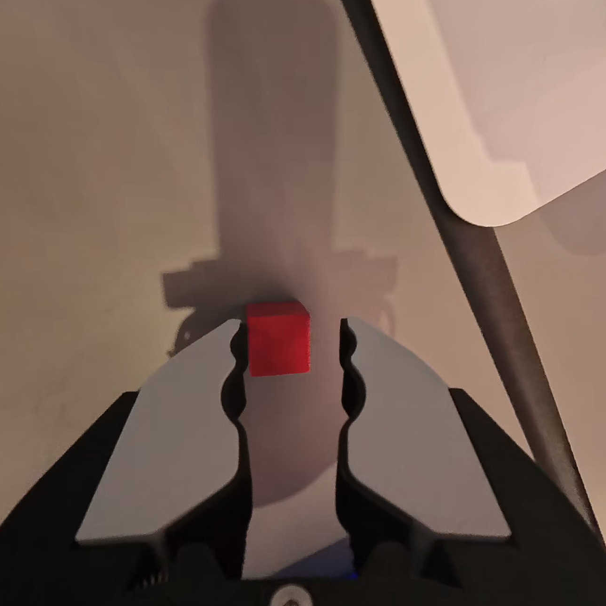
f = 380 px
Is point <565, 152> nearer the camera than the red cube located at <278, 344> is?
No.

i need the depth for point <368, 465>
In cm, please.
I'd estimate 7.2 centimetres.

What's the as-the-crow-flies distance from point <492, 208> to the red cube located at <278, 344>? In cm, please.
It's about 11.8 centimetres.

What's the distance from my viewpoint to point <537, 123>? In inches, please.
I'd estimate 6.8 inches.

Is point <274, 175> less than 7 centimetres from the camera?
No.

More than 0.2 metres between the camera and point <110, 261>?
No.

